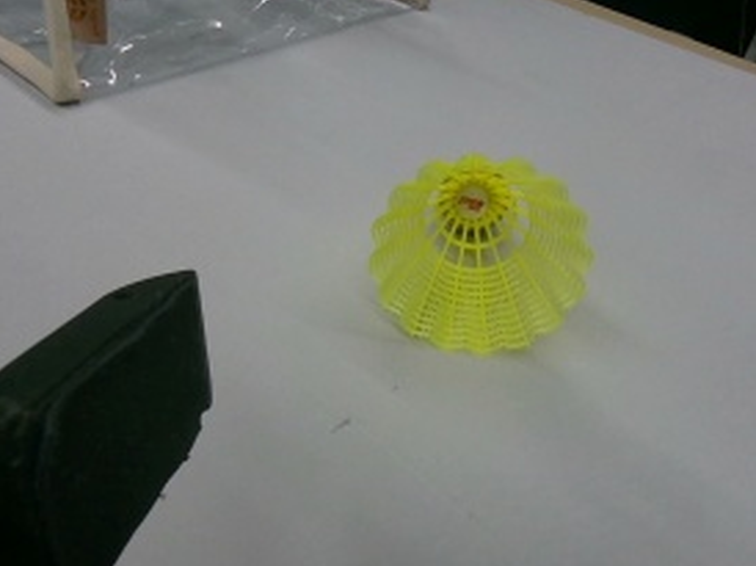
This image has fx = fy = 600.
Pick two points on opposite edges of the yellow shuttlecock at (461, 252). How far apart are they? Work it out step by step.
Real span ≈ 6.4 cm
Edge pixels: (377, 246), (589, 262)
Apparent span = √((589 − 377)² + (262 − 246)²) = 213 px
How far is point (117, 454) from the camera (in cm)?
6.3
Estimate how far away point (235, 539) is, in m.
0.14
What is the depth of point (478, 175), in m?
0.21
